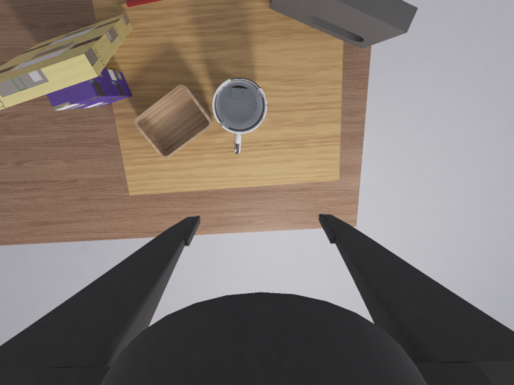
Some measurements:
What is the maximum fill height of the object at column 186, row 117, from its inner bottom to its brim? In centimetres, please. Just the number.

3.5

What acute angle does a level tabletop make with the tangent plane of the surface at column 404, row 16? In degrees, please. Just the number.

0

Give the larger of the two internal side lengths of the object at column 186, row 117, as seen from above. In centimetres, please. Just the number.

10.0

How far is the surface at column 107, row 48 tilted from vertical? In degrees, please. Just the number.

0

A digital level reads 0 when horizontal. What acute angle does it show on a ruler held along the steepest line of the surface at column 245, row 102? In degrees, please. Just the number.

0

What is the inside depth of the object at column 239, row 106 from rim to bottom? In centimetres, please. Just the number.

9.2

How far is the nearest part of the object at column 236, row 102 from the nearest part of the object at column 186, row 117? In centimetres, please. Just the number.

1.4

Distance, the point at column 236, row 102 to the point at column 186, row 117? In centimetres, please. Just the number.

9.4

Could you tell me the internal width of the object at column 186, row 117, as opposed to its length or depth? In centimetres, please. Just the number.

7.5

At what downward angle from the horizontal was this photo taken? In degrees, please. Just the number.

72

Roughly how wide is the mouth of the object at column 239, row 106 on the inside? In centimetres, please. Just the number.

7.8

